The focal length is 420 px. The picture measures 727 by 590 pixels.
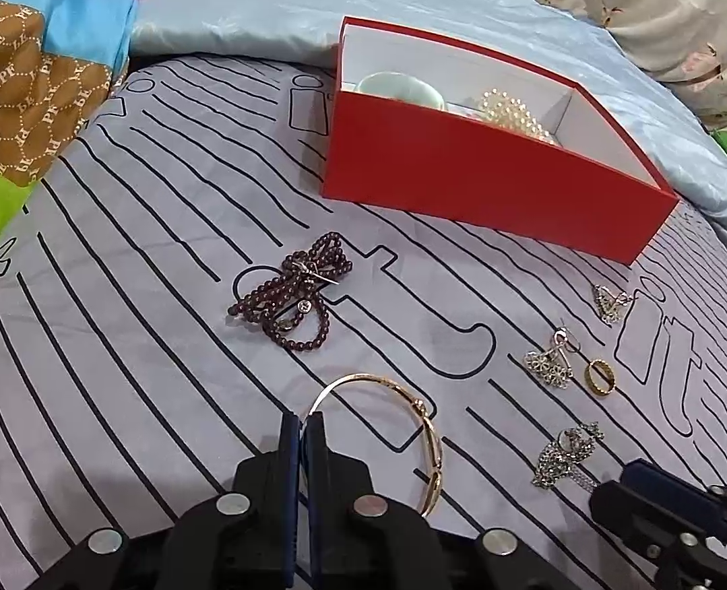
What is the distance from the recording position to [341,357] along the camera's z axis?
0.549 feet

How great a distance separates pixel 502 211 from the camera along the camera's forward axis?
0.231 metres

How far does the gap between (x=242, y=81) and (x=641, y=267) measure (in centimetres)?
34.6

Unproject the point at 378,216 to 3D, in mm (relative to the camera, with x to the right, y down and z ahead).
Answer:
(9, -43, 225)

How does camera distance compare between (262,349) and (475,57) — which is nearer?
(262,349)

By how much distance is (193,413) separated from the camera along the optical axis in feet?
0.451

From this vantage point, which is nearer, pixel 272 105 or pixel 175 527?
pixel 175 527

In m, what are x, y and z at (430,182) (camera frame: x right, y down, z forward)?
(0.037, -0.060, 0.218)

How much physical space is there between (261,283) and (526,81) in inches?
12.52

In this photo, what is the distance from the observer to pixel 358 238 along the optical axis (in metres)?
0.212

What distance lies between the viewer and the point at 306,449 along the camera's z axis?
0.106 meters

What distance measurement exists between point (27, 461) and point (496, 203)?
25.9cm

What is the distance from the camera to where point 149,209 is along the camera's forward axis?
0.628 ft

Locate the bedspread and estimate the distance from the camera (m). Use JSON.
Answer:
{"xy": [140, 363], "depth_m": 0.142}

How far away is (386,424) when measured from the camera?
154mm

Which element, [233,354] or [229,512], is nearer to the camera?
[229,512]

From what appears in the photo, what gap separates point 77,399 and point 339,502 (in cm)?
11.2

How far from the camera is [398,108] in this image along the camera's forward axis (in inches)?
7.19
